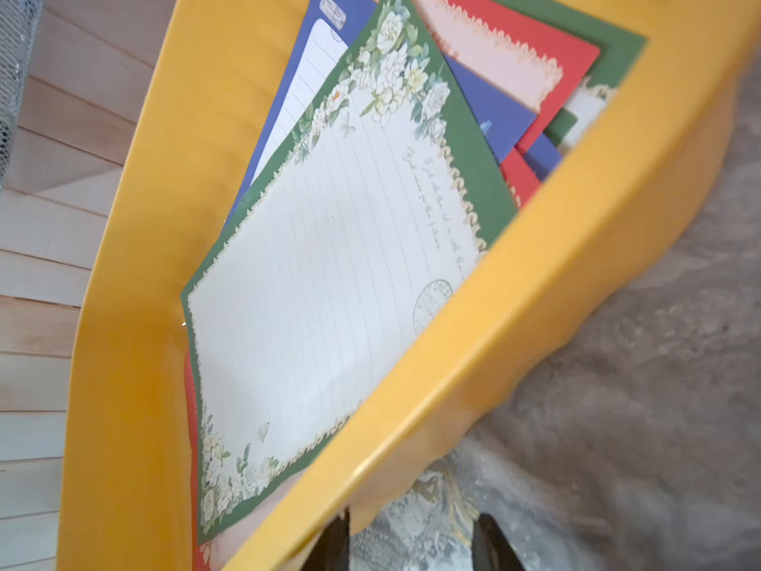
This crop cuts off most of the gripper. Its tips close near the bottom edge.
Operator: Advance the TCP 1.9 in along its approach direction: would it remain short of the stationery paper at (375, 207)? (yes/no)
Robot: Yes
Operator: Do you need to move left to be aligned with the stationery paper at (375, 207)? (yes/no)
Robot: Yes
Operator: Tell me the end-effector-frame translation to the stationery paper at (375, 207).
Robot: Left by 0.7 in, up by 2.2 in and forward by 3.8 in
